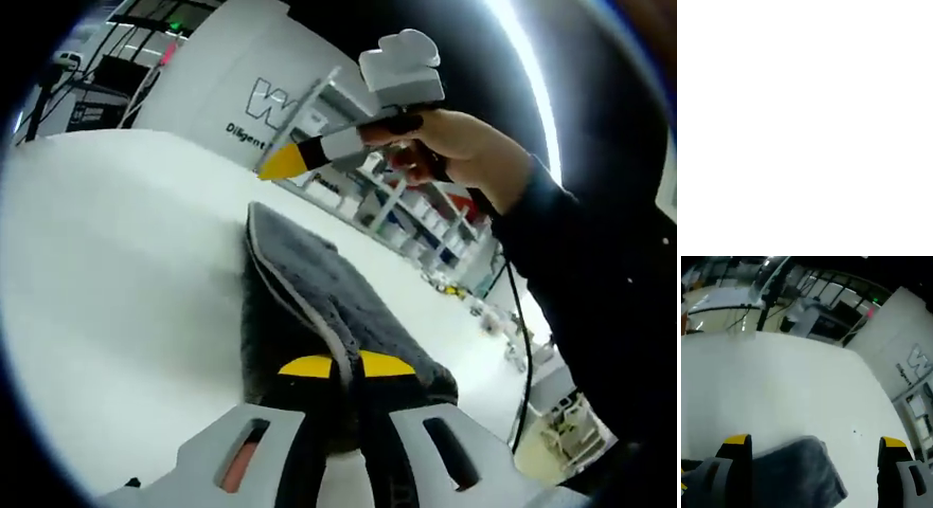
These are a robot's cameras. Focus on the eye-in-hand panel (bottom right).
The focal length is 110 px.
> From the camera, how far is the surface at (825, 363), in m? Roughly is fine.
0.47 m
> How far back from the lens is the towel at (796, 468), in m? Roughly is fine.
0.15 m
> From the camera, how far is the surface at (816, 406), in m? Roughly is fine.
0.31 m
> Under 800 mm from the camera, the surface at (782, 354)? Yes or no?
yes
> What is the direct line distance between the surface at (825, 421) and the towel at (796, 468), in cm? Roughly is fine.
16 cm
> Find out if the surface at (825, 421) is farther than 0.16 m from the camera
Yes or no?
yes
